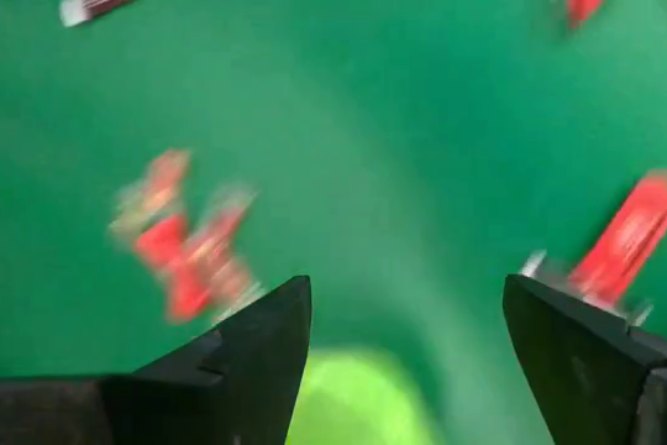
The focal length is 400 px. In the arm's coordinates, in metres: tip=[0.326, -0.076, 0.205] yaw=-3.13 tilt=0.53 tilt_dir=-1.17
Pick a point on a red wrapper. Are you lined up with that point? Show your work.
Red wrapper: pixel (628, 235)
Going straight down, the gripper lands at: (449, 281)
Offset right in the picture ≈ 0.125 m
Offset up in the picture ≈ 0.032 m
Picture right, in the arm's axes = (cos(yaw), sin(yaw)) = (cos(-3.13), sin(-3.13)) = (-1.000, -0.012)
Picture up, in the arm's axes = (-sin(yaw), cos(yaw)) = (0.012, -1.000)
Move = offset right × picture right + offset up × picture up = 0.125 × (-1.000, -0.012) + 0.032 × (0.012, -1.000) = (-0.125, -0.034) m
Goal = tip + move = (0.326, -0.076) + (-0.125, -0.034) = (0.201, -0.110) m
Distance to move = √((-0.125)² + (-0.034)²) = 0.130 m
Lined up (within 0.02 m)? 0.130 ≥ 0.02, so no
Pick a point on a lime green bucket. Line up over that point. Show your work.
Lime green bucket: pixel (343, 402)
Going straight down, the gripper lands at: (449, 281)
Offset right in the picture ≈ -0.085 m
Offset up in the picture ≈ -0.096 m
Picture right, in the arm's axes = (cos(yaw), sin(yaw)) = (cos(-3.13), sin(-3.13)) = (-1.000, -0.012)
Picture up, in the arm's axes = (-sin(yaw), cos(yaw)) = (0.012, -1.000)
Move = offset right × picture right + offset up × picture up = -0.085 × (-1.000, -0.012) + (-0.096) × (0.012, -1.000) = (0.084, 0.097) m
Goal = tip + move = (0.326, -0.076) + (0.084, 0.097) = (0.410, 0.021) m
Distance to move = √(0.084² + 0.097²) = 0.128 m
Already lined up (within 0.02 m)? 0.128 ≥ 0.02, so no
